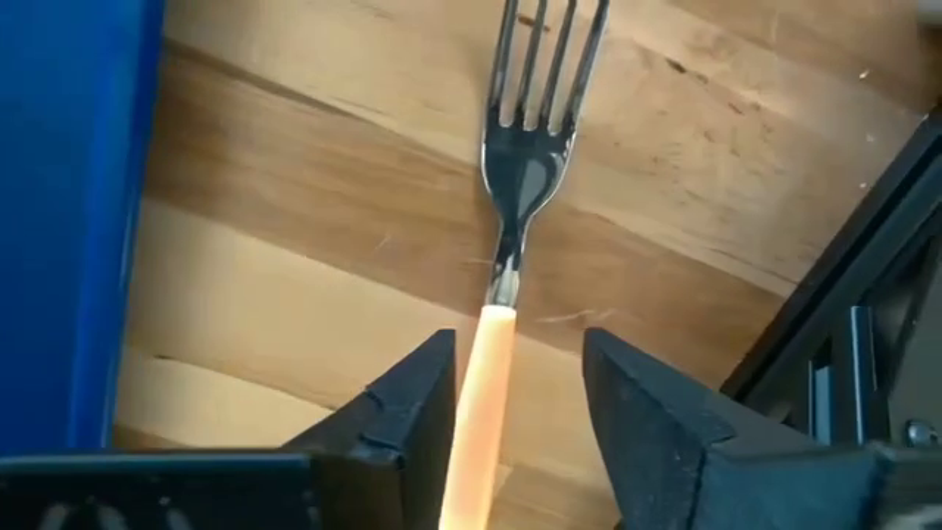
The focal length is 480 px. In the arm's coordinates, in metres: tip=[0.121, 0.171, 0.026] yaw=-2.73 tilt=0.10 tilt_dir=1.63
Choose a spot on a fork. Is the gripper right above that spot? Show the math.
Fork: pixel (518, 162)
Spot straight below the gripper: (519, 273)
Gap right in the picture ≈ -0.001 m
Gap up in the picture ≈ 0.033 m
Picture right, in the arm's axes = (cos(yaw), sin(yaw)) = (cos(-2.73), sin(-2.73)) = (-0.916, -0.400)
Picture up, in the arm's axes = (-sin(yaw), cos(yaw)) = (0.400, -0.916)
Move = gap right × picture right + gap up × picture up = -0.001 × (-0.916, -0.400) + 0.033 × (0.400, -0.916) = (0.014, -0.030) m
Target = tip + move = (0.121, 0.171) + (0.014, -0.030) = (0.135, 0.141) m
Distance to move = √(0.014² + (-0.030)²) = 0.033 m
Lined up (within 0.02 m)? 0.033 ≥ 0.02, so no
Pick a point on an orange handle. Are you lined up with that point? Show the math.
Orange handle: pixel (482, 386)
Spot straight below the gripper: (519, 273)
Gap right in the picture ≈ -0.010 m
Gap up in the picture ≈ -0.036 m
Picture right, in the arm's axes = (cos(yaw), sin(yaw)) = (cos(-2.73), sin(-2.73)) = (-0.916, -0.400)
Picture up, in the arm's axes = (-sin(yaw), cos(yaw)) = (0.400, -0.916)
Move = gap right × picture right + gap up × picture up = -0.010 × (-0.916, -0.400) + (-0.036) × (0.400, -0.916) = (-0.005, 0.037) m
Target = tip + move = (0.121, 0.171) + (-0.005, 0.037) = (0.116, 0.208) m
Distance to move = √((-0.005)² + 0.037²) = 0.037 m
Lined up (within 0.02 m)? 0.037 ≥ 0.02, so no
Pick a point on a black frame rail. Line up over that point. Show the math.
Black frame rail: pixel (845, 354)
Spot straight below the gripper: (519, 273)
Gap right in the picture ≈ 0.091 m
Gap up in the picture ≈ -0.015 m
Picture right, in the arm's axes = (cos(yaw), sin(yaw)) = (cos(-2.73), sin(-2.73)) = (-0.916, -0.400)
Picture up, in the arm's axes = (-sin(yaw), cos(yaw)) = (0.400, -0.916)
Move = gap right × picture right + gap up × picture up = 0.091 × (-0.916, -0.400) + (-0.015) × (0.400, -0.916) = (-0.089, -0.023) m
Target = tip + move = (0.121, 0.171) + (-0.089, -0.023) = (0.032, 0.148) m
Distance to move = √((-0.089)² + (-0.023)²) = 0.092 m
Lined up before the move (within 0.02 m)? 0.092 ≥ 0.02, so no
